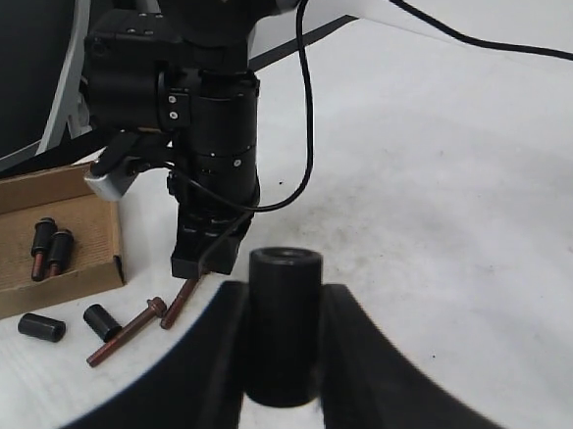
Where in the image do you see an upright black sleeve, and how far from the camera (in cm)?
(286, 351), 11.0 cm

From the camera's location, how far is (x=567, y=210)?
0.52m

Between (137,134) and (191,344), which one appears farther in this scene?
(137,134)

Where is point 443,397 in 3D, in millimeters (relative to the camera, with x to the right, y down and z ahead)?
(23, 26, 73)

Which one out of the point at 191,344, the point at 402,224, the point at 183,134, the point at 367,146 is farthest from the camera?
the point at 367,146

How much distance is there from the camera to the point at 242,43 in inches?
11.84

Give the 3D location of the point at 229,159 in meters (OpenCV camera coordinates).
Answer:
(-0.041, -0.040, 0.344)

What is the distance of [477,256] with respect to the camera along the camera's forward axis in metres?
0.48

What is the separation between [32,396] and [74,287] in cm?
9.3

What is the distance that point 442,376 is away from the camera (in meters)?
0.39

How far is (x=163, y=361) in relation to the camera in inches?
3.19

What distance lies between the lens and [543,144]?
1.993ft

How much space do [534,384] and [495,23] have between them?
56.9 cm

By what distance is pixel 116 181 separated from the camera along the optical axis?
35.8cm

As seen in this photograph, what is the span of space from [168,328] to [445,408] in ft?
1.25

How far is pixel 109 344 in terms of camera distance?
403mm

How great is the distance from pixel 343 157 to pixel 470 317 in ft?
0.82

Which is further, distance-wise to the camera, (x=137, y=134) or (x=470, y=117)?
(x=470, y=117)
